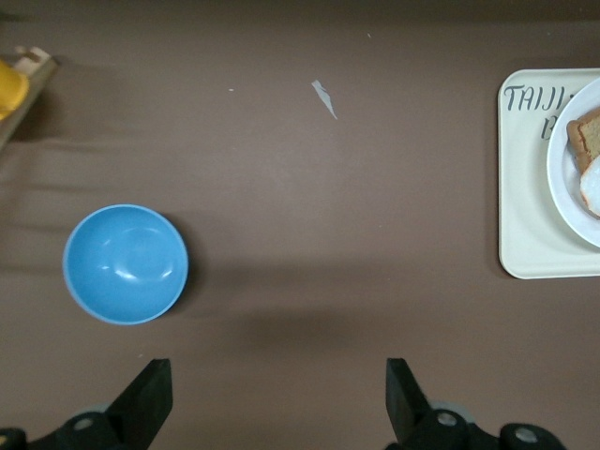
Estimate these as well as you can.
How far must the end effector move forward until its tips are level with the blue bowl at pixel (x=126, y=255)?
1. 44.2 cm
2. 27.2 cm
2
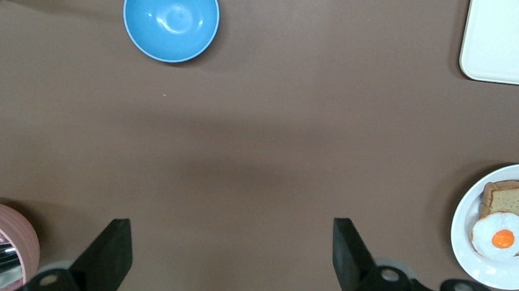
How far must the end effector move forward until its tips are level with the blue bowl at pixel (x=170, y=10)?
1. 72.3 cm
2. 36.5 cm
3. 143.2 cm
2
